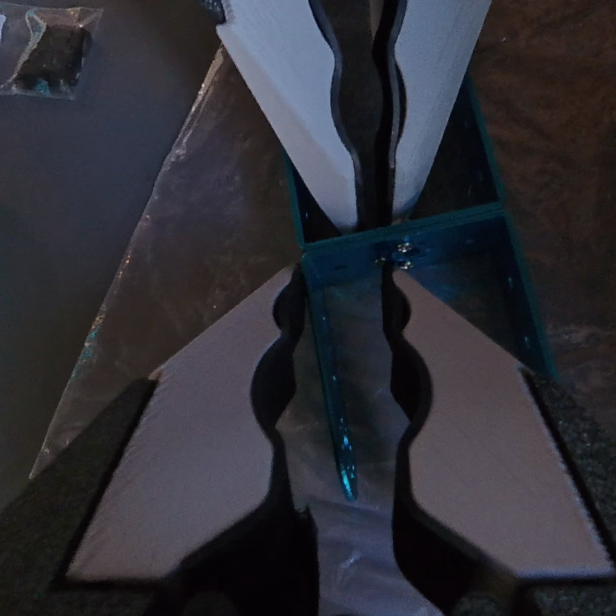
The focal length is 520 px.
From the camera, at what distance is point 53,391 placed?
17.3 cm

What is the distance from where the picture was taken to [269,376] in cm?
9.8

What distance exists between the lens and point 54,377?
174 mm

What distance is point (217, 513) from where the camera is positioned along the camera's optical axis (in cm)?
7.0

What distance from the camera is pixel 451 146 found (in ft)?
0.543

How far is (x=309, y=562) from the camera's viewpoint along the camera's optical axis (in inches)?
5.59

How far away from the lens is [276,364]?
10.0 centimetres

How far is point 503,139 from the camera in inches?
6.41

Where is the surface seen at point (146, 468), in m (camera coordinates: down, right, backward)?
(0.024, -0.023, -0.078)

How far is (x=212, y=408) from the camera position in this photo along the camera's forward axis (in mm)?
88
